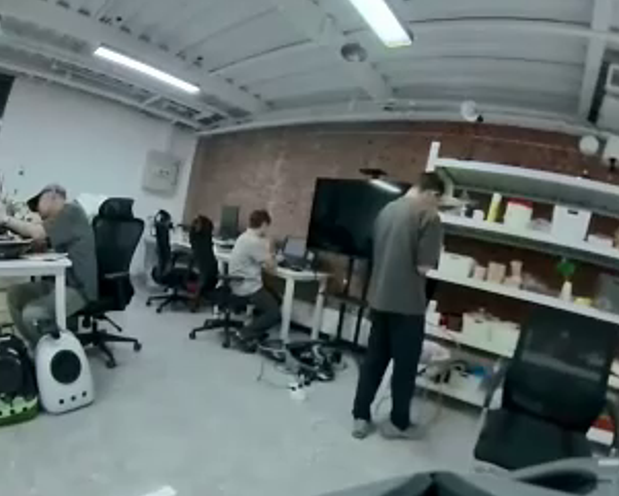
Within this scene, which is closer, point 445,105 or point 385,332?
point 385,332

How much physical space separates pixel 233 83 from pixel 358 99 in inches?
56.51

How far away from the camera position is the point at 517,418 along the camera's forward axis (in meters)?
0.945

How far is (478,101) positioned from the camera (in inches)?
100.36

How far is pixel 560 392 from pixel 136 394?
2.144 meters

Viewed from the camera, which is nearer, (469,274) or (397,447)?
(397,447)

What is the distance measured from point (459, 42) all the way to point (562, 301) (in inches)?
76.76

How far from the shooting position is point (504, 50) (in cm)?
179.2

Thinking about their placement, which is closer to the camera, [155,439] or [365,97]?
[155,439]

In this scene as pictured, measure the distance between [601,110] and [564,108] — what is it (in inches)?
22.42

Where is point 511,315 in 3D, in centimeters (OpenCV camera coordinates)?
(146.5, 46.3, 190.4)

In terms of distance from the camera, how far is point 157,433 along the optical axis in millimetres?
1311

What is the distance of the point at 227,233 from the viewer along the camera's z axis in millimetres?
3626

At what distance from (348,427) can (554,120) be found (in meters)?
2.661

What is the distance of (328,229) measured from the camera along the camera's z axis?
268.9 centimetres

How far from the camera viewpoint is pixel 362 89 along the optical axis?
9.976 ft

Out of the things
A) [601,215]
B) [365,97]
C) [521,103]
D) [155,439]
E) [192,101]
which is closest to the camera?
[155,439]

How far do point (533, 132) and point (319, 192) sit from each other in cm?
187.2

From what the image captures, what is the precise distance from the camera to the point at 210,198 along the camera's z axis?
14.339ft

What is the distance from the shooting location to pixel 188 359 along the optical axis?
2188mm

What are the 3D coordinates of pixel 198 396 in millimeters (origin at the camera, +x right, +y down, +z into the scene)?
(-679, 805, 1702)

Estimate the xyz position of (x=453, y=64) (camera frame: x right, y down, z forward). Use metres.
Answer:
(1.018, -1.522, 2.205)

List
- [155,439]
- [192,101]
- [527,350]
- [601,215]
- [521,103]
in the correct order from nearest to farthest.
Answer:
[527,350]
[155,439]
[601,215]
[521,103]
[192,101]
